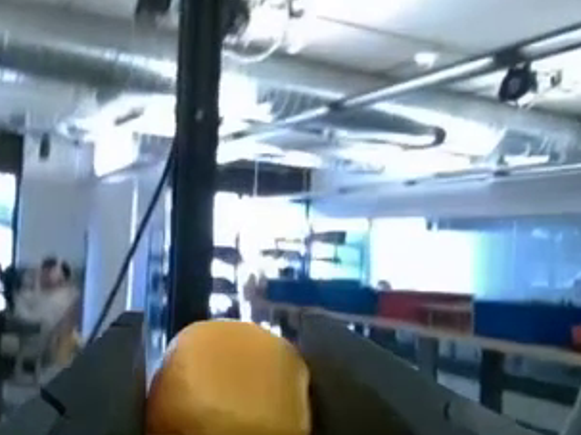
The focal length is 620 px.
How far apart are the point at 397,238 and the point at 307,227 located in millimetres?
688

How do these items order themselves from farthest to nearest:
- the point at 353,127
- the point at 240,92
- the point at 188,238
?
1. the point at 353,127
2. the point at 240,92
3. the point at 188,238

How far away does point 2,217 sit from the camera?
4103 millimetres

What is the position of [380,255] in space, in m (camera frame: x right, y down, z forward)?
(0.662, 0.297, 4.993)

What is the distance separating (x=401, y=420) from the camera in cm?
7.2

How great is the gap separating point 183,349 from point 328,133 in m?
4.88

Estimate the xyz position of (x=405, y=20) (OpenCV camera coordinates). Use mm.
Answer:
(633, -1130, 3759)

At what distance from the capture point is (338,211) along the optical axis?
4992 mm

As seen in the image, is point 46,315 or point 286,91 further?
point 286,91

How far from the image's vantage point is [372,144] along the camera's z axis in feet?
16.20

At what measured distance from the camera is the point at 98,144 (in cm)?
449.6

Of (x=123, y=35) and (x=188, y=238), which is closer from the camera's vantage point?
(x=188, y=238)

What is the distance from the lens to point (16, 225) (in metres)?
4.14

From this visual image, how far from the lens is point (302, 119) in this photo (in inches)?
187.28

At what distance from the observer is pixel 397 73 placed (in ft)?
14.41

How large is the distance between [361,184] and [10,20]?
288.3 centimetres

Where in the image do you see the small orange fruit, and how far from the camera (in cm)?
(219, 380), 9.1 cm

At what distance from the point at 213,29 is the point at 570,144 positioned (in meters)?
4.92
